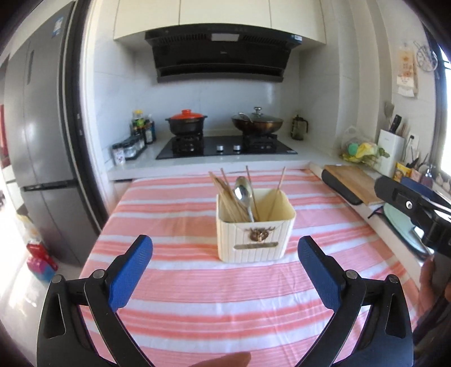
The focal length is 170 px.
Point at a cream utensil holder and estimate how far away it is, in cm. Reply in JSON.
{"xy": [259, 241], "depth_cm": 33.0}
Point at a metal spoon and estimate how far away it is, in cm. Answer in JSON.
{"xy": [241, 190], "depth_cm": 39.9}
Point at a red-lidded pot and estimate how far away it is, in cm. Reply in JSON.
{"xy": [188, 122], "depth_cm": 88.0}
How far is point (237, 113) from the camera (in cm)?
119.4
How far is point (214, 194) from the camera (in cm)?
62.7
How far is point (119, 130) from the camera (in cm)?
83.6
